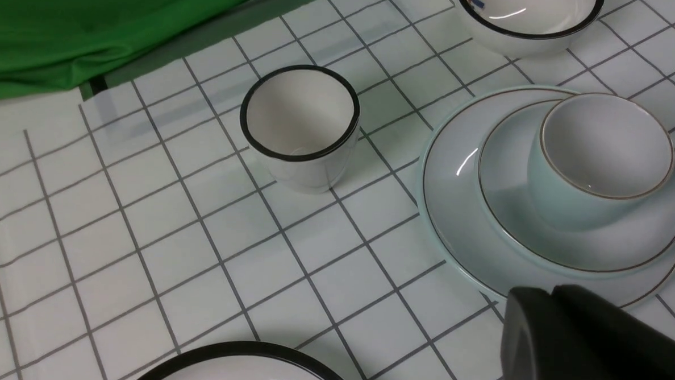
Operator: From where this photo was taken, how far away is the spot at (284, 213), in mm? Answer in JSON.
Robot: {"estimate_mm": 376}
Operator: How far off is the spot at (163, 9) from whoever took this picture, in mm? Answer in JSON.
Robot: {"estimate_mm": 459}
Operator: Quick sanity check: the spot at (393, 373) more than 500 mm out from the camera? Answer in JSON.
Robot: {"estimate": false}
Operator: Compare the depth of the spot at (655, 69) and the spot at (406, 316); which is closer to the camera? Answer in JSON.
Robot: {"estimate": "spot at (406, 316)"}
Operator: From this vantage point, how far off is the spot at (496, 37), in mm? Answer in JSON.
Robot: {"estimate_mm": 393}
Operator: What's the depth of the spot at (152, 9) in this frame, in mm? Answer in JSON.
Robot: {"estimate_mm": 459}
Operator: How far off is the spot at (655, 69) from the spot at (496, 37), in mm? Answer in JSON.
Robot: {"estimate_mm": 148}
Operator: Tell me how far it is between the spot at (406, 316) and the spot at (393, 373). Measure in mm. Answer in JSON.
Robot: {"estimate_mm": 37}
